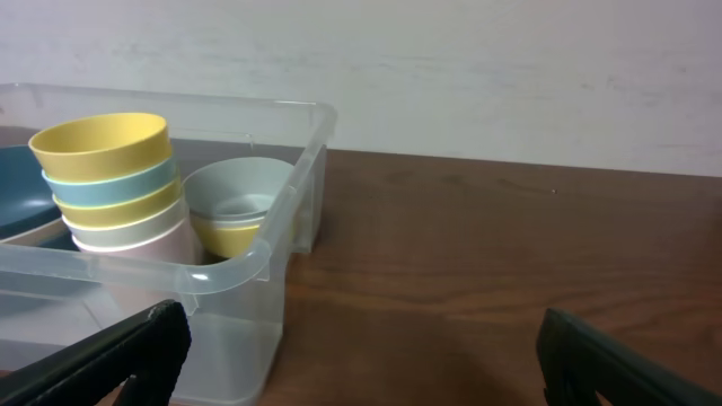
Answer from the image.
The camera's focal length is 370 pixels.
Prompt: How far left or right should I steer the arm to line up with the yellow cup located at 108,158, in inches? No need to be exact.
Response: Approximately 6 inches to the left.

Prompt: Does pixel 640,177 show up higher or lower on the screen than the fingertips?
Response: In the photo, pixel 640,177 appears higher than the fingertips.

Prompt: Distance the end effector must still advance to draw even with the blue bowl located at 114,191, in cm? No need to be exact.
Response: 13 centimetres more.

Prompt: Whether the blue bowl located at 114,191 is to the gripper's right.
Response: Nope

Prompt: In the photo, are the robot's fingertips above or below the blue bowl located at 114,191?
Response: In the photo, the robot's fingertips are below the blue bowl located at 114,191.

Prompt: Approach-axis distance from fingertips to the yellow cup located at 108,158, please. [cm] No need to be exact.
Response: About 13 centimetres.

